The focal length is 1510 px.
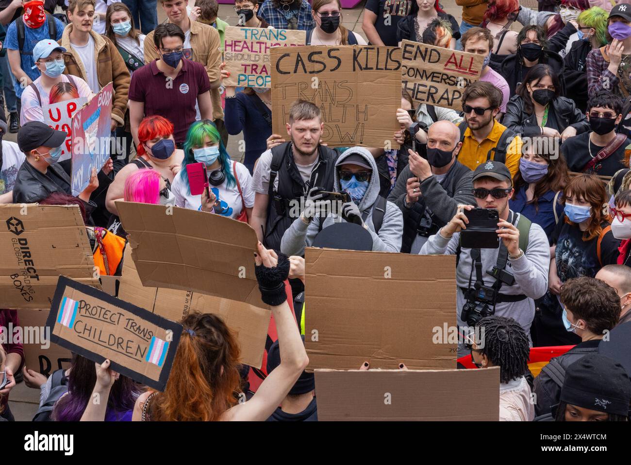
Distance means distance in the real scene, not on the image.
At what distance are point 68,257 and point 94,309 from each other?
1793 millimetres

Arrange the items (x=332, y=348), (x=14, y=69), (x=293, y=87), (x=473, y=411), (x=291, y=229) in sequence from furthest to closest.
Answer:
(x=14, y=69), (x=293, y=87), (x=291, y=229), (x=332, y=348), (x=473, y=411)

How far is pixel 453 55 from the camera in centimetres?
1209

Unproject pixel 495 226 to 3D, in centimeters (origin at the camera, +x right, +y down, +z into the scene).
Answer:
(101, -4, 853)

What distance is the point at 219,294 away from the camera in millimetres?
7160

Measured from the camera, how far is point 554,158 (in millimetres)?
11383

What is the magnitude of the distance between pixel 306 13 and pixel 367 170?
6557mm

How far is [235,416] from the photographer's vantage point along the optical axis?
19.1 feet

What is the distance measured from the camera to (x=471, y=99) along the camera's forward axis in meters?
11.7

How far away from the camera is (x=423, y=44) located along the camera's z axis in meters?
12.0

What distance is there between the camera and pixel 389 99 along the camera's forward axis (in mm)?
11453

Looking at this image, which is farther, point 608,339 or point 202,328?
point 608,339

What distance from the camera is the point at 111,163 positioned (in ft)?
40.5

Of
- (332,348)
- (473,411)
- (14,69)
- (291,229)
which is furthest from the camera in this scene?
(14,69)

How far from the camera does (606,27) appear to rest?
15203 mm

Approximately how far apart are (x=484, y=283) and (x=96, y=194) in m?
4.42

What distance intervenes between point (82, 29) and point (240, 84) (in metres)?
2.64

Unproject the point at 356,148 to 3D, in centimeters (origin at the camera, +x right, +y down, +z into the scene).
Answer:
(27, -55, 1003)

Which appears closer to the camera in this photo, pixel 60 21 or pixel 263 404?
pixel 263 404

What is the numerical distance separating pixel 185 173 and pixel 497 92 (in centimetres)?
258

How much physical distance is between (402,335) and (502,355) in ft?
1.54

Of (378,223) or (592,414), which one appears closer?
(592,414)

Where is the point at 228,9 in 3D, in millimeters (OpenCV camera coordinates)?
(-1516, -3878, 26359)
